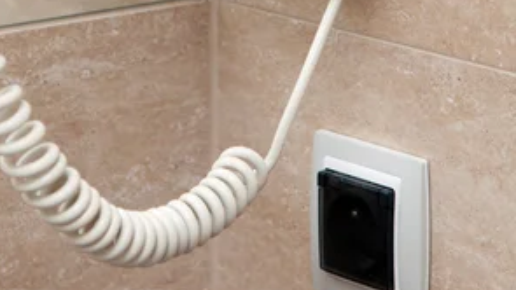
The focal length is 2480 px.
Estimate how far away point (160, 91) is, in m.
1.321
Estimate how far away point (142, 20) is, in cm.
130.9
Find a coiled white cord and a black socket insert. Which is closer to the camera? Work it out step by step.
Coiled white cord: pixel (9, 103), depth ≈ 109.9 cm
Black socket insert: pixel (357, 229), depth ≈ 123.2 cm
Comparison: 109.9 < 123.2
Answer: coiled white cord
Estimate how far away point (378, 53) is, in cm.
122.2
